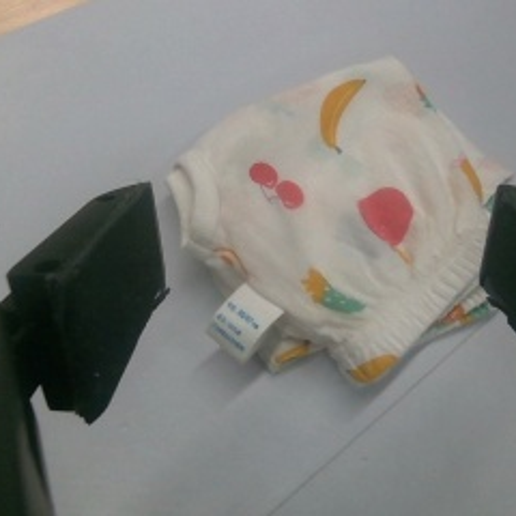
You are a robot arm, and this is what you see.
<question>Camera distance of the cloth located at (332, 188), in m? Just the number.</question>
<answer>0.233</answer>
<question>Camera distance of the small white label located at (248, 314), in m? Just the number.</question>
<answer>0.179</answer>
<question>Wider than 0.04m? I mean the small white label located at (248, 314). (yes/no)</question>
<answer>No</answer>
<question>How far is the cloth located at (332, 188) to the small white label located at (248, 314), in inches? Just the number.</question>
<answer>3.4</answer>
